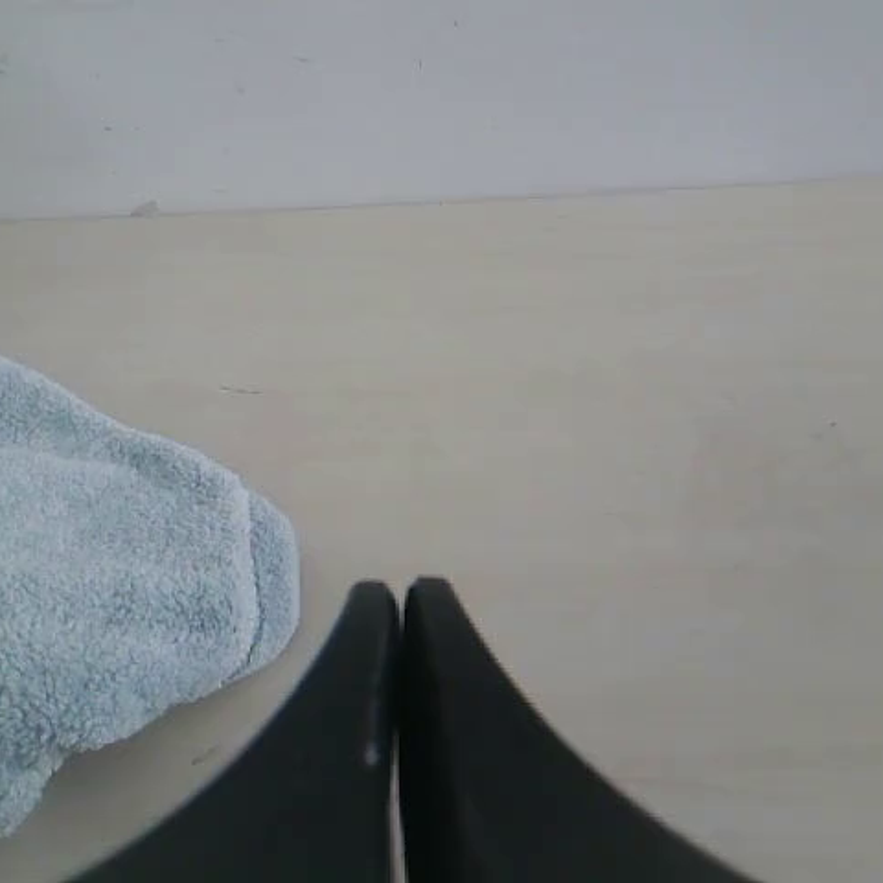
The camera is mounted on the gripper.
Relative to the jaws, the side-to-side position of the towel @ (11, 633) is 4 inches left.
Depth-wise, along the approach, the towel lies in front of the fingers by 4 inches.
